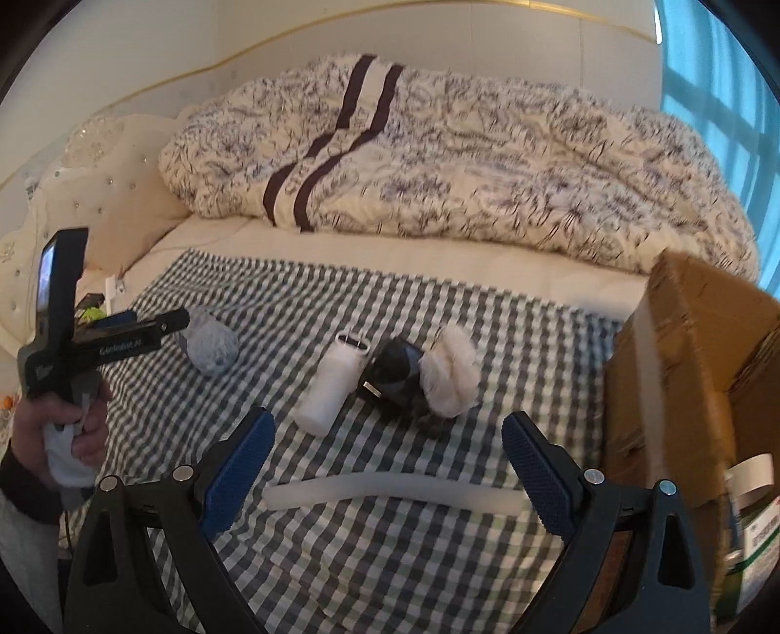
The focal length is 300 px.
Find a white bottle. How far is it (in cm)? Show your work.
Location: (337, 381)
Opposite edges: (314, 374), (349, 394)
Size in pixels = sqrt((349 - 314)**2 + (394 - 374)**2) = 40 px
Real size ~ 3.6 cm
Distance = focal length * real size / size in pixels = 300 * 3.6 / 40 = 27.0 cm
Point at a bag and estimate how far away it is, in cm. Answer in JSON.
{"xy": [211, 344], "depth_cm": 30.5}
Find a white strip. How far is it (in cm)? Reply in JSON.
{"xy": [390, 490], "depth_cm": 21.3}
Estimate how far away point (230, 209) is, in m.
0.615
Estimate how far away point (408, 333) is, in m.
0.327
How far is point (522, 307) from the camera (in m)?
0.322
